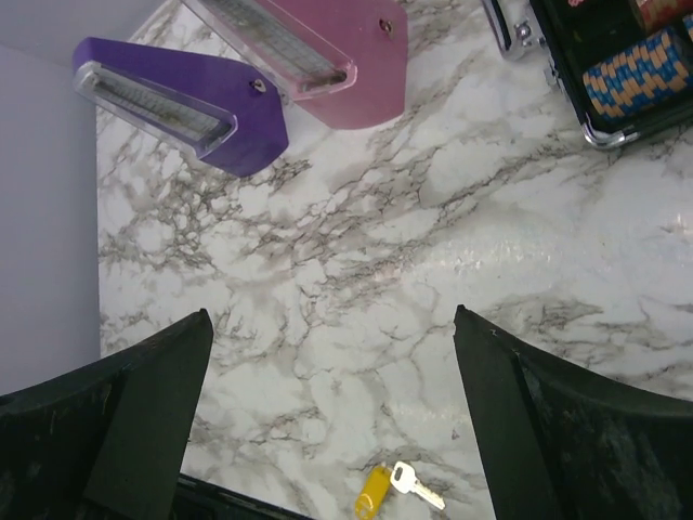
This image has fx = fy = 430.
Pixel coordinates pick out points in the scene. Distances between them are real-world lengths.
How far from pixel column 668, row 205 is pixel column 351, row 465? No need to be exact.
approx. 347 millimetres

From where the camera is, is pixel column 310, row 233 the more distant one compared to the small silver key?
yes

